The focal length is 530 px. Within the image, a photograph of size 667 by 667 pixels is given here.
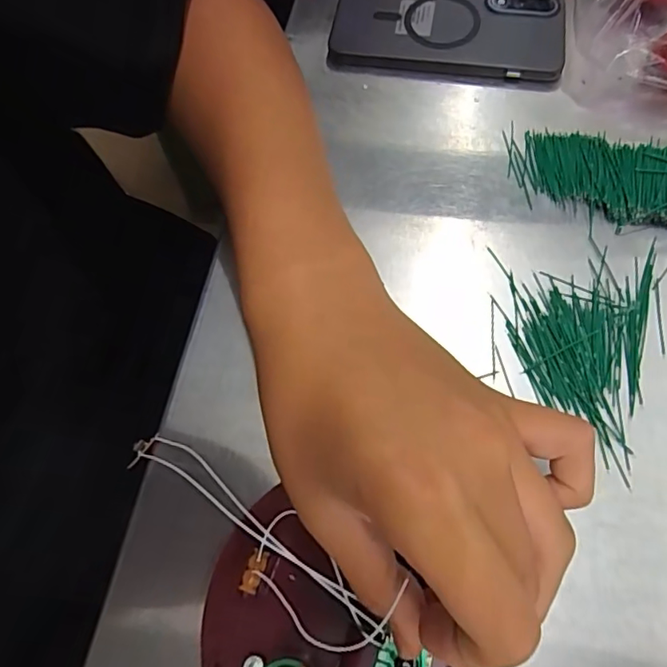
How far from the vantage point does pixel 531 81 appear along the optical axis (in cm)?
32.9

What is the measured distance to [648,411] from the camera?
0.26 metres

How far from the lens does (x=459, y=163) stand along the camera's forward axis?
32.0cm

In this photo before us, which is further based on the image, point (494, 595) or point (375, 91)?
point (375, 91)

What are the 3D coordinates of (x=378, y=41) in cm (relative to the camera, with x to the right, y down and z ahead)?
(3.1, -20.3, 34.3)

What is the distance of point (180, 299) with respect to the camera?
34.1 cm

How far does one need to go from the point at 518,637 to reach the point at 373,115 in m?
0.29

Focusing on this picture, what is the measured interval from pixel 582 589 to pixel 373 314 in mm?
157

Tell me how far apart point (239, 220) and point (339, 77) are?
0.613ft

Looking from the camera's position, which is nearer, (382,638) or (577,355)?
(382,638)

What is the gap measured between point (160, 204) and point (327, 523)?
7.73 inches

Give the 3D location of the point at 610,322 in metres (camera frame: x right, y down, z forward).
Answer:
(0.151, -0.006, 0.273)

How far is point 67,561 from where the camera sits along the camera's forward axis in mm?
364

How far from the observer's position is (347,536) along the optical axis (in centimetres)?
20.4

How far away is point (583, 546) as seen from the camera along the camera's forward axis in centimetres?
24.7

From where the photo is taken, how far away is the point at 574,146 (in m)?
0.31

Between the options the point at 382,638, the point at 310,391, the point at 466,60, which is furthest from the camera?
the point at 466,60

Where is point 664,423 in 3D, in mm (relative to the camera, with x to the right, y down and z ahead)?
(167, 45, 257)

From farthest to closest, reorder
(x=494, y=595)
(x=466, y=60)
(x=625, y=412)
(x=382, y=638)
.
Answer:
1. (x=466, y=60)
2. (x=625, y=412)
3. (x=382, y=638)
4. (x=494, y=595)

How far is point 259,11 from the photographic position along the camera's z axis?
30.3cm

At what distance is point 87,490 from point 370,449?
0.848 ft

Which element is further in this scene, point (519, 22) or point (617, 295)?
point (519, 22)

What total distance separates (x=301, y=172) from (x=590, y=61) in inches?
8.72
